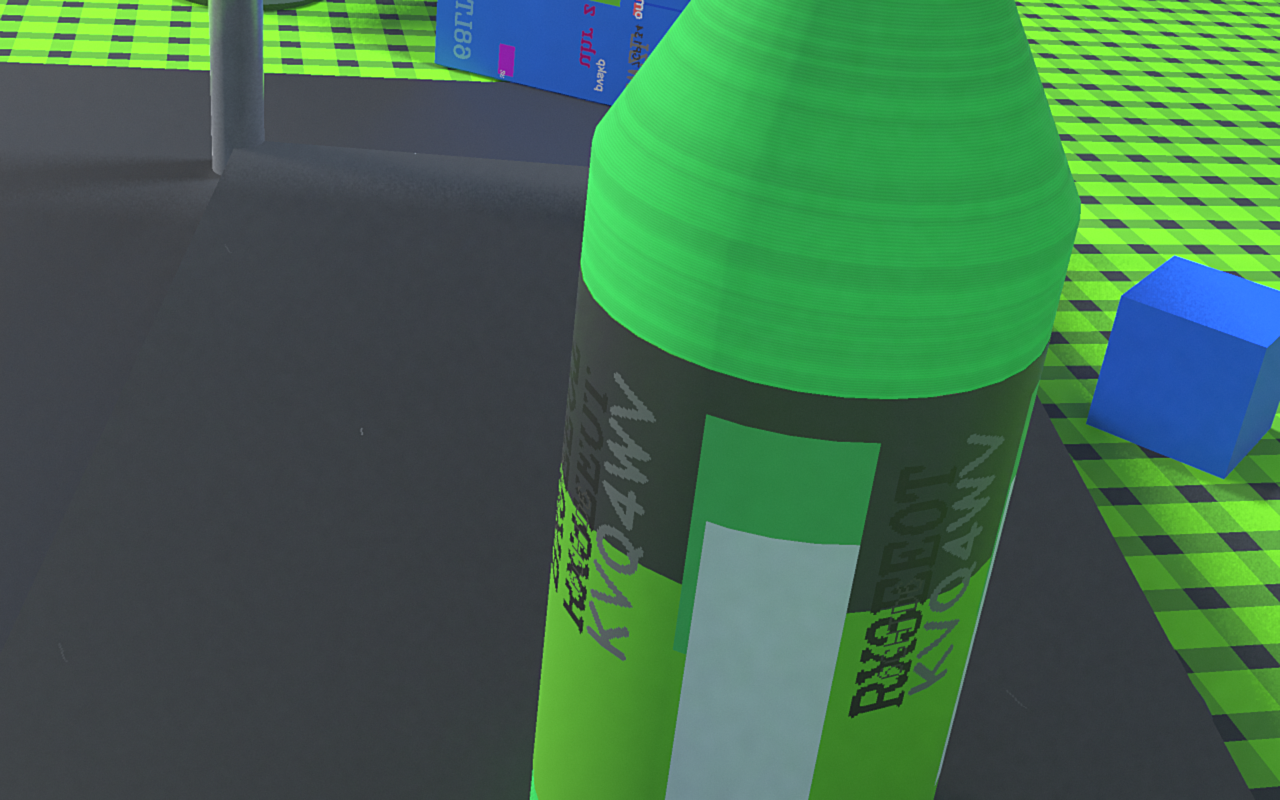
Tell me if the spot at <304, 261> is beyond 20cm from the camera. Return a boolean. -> True
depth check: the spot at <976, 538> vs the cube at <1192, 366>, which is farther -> The cube at <1192, 366>.
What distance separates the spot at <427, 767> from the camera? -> Around 29.2cm.
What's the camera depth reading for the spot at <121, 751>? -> Around 28.8cm.
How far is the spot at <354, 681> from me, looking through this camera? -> Around 31.1cm.
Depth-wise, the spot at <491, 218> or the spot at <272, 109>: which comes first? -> The spot at <491, 218>.
